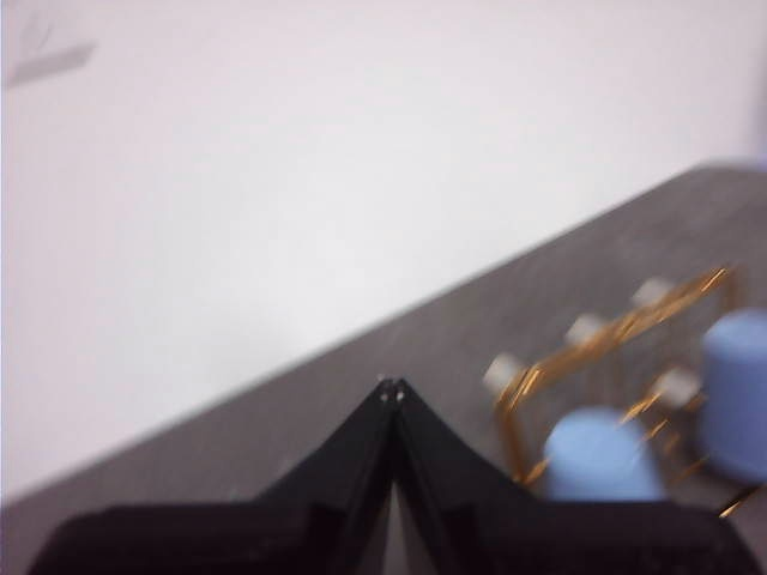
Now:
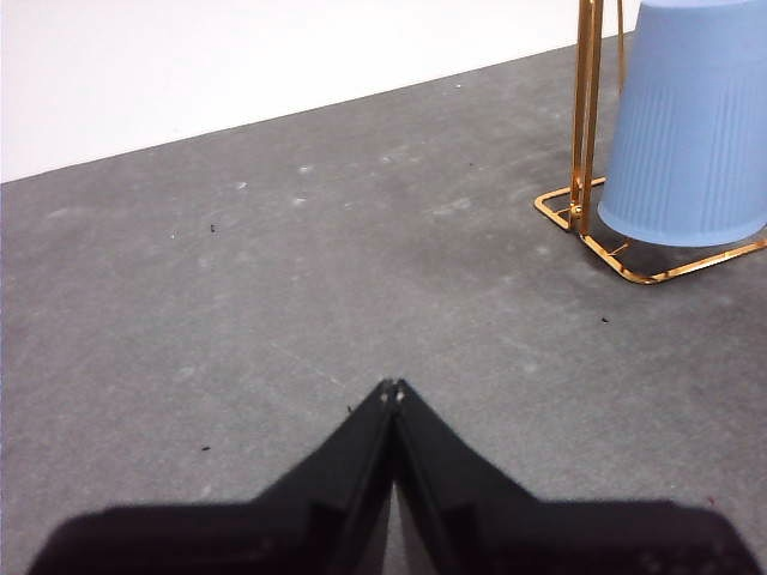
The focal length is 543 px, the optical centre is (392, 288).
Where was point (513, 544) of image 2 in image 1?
on the gripper
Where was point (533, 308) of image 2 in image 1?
out of view
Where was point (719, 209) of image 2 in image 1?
out of view
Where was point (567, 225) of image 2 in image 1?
hidden
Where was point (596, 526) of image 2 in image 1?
on the gripper
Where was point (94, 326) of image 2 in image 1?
out of view
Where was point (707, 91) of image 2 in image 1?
hidden
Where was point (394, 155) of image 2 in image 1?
hidden
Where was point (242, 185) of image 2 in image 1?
hidden
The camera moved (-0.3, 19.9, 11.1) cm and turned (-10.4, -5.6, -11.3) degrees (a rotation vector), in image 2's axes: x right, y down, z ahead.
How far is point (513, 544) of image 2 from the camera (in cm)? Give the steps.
Match in image 1: it moves with the camera, so can't triangulate
Estimated depth ≈ 5.2 cm
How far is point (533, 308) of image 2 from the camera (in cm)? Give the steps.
Match in image 1: out of view, so can't triangulate
Estimated depth ≈ 32.3 cm
